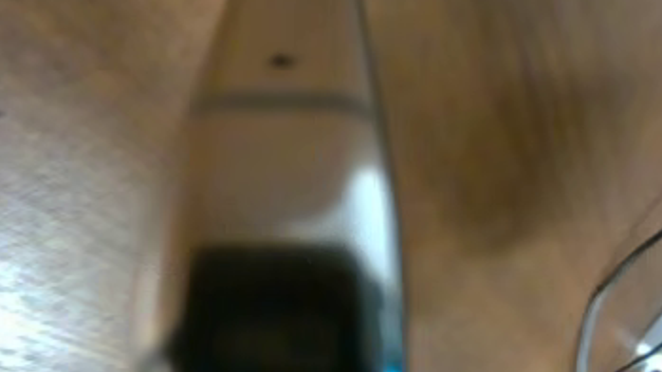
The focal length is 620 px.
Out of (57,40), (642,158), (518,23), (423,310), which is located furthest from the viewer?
(642,158)

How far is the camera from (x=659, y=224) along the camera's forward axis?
430 millimetres

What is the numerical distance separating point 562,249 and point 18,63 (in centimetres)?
30.6

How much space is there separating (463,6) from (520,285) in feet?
0.62

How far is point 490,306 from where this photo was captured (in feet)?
1.10

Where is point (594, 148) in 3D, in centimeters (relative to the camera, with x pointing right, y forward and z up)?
(13.5, 31.9, 1.9)

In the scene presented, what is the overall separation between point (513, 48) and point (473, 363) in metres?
0.20

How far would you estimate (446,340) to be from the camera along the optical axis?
326 millimetres

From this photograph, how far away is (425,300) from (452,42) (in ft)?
0.42

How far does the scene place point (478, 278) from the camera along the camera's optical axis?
12.28 inches

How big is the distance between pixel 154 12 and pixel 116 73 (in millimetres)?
18

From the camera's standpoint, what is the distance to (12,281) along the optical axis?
0.526 ft

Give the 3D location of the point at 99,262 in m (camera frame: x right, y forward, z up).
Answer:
(-0.066, 0.174, -0.022)

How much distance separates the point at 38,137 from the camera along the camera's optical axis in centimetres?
14.5

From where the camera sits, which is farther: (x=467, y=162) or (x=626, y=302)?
(x=626, y=302)

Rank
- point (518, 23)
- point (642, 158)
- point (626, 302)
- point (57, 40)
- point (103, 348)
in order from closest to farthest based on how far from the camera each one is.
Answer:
point (57, 40) → point (103, 348) → point (518, 23) → point (642, 158) → point (626, 302)

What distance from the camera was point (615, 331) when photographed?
49.1 cm

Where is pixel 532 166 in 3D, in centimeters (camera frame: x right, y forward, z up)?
(9.3, 29.0, 0.9)

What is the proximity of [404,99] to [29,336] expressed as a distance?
0.458ft

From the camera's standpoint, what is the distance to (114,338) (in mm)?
191

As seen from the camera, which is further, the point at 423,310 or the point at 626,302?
the point at 626,302

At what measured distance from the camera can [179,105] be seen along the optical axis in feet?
0.54

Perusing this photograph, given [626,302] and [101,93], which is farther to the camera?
[626,302]
